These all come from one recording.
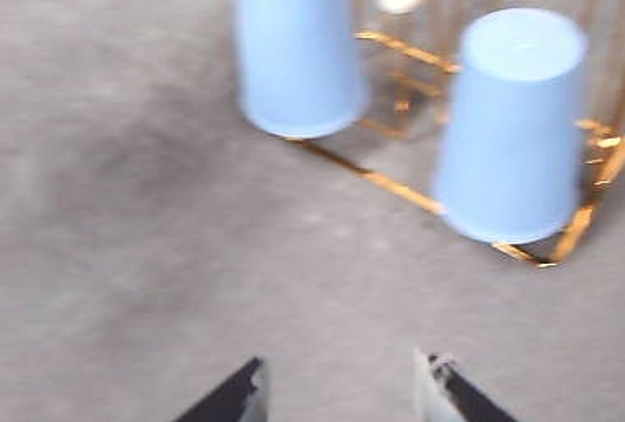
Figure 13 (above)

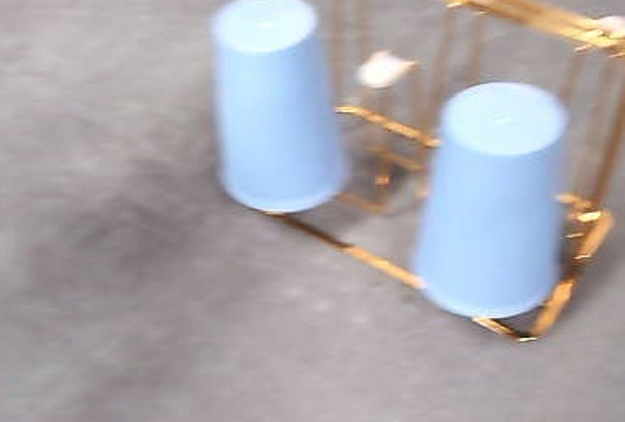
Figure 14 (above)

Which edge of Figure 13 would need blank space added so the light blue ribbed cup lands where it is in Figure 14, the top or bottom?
top
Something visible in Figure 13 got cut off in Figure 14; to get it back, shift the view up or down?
down
